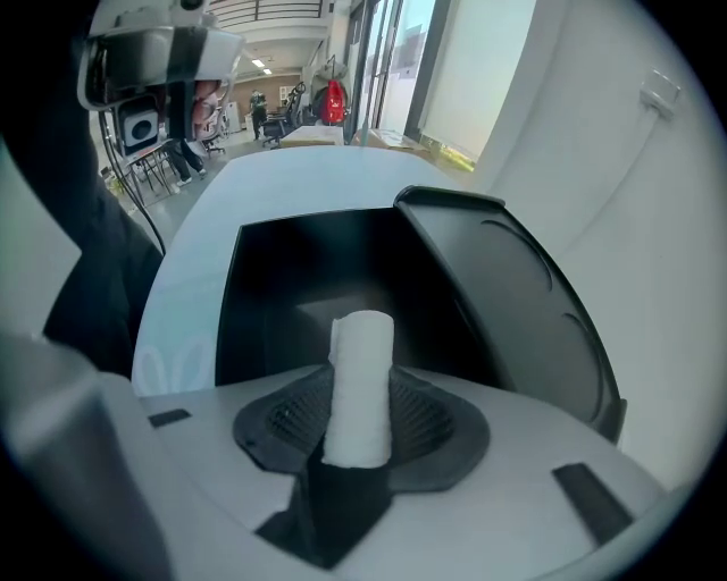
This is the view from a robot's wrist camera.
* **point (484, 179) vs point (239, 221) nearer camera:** point (239, 221)
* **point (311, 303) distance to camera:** 0.169 metres
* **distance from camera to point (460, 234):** 0.113 metres
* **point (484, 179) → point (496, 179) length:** 0.041 metres
